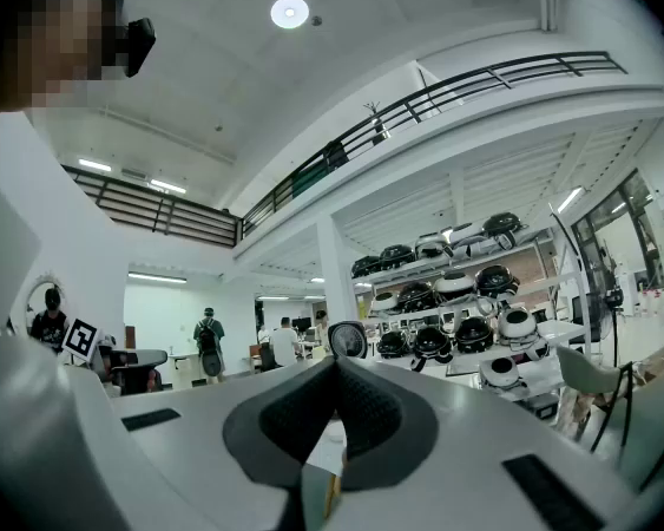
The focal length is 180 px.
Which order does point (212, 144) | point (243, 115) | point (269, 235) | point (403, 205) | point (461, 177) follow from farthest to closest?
point (212, 144)
point (243, 115)
point (269, 235)
point (403, 205)
point (461, 177)

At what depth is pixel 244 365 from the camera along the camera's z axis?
13.802ft

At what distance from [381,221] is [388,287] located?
3.966 ft

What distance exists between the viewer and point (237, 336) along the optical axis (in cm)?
434.7

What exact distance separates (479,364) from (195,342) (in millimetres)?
5186

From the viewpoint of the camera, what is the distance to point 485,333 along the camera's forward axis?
1112 millimetres

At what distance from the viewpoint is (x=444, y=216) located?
282.5cm

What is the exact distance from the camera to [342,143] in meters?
2.485

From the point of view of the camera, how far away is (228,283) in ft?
15.119

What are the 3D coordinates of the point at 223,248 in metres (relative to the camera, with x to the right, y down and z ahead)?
(-2.302, -0.375, 3.461)

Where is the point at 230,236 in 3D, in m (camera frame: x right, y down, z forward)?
(-2.295, -0.665, 3.722)

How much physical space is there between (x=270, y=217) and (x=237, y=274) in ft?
6.385

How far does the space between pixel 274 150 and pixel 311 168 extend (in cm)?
180.5

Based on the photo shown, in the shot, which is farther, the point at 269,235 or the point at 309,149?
the point at 309,149

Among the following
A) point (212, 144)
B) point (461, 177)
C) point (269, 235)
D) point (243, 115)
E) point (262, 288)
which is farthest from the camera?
point (262, 288)

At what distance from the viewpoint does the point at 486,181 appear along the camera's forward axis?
1.939 m

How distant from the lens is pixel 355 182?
1.882 metres

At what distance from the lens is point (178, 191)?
476.9 cm

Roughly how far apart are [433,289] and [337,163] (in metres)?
2.199

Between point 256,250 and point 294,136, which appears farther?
point 294,136

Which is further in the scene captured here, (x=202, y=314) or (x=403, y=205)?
(x=202, y=314)

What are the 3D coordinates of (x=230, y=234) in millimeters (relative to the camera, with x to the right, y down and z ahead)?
(-2298, -719, 3724)

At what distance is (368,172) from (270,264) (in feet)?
10.490
